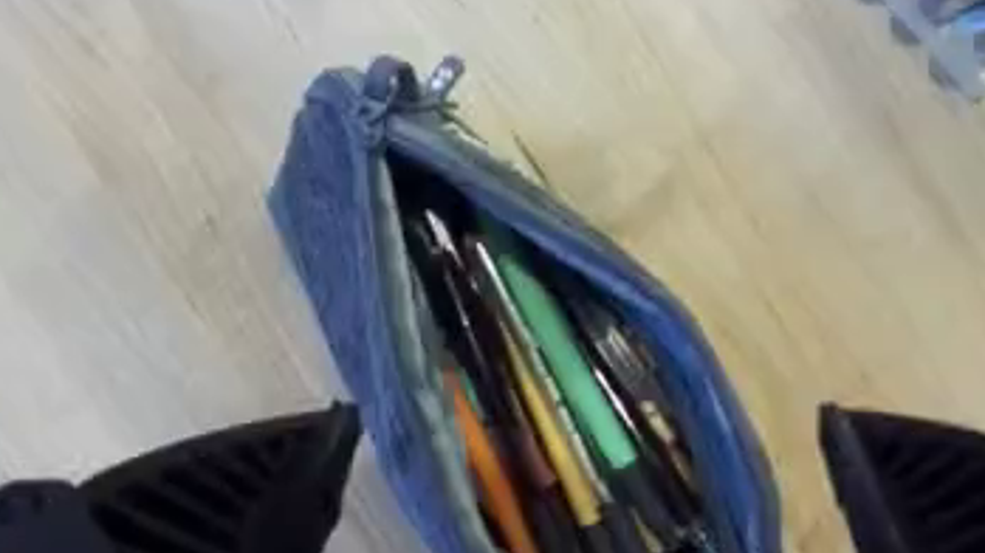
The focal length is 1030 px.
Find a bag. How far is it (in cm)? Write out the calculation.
Pixel: (382, 139)
Edges: (383, 464), (636, 265)
Span in the image = sqrt((636 - 383)^2 + (464 - 265)^2) = 322 px
Real span: about 10.2 cm
Depth = focal length * real span / span in the image = 1030 * 10.2 / 322 = 32.6 cm
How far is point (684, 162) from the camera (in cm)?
41.9
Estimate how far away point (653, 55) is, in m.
0.420
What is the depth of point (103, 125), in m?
0.376
